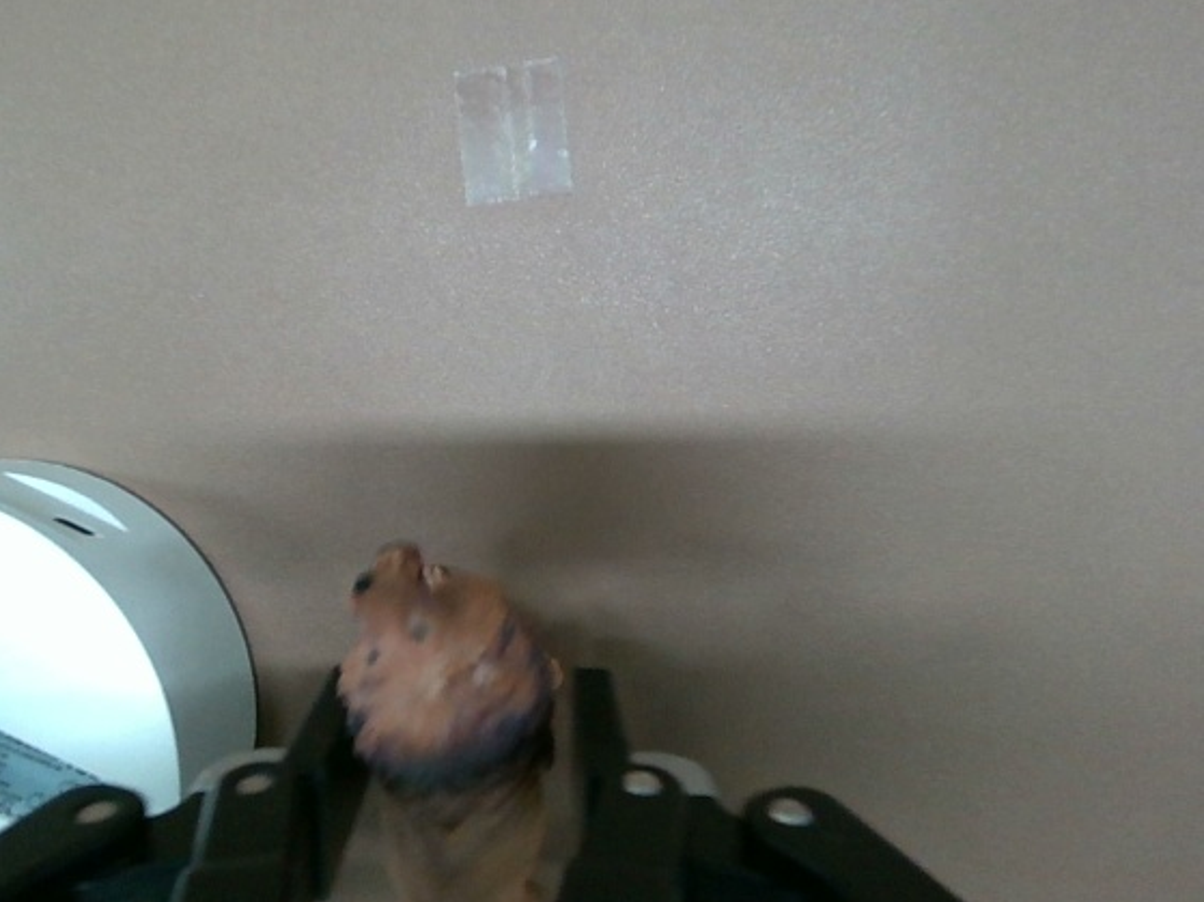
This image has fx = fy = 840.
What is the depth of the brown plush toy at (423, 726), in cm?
14.6
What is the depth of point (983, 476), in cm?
17.7
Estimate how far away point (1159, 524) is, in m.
0.175
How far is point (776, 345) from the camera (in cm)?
17.9
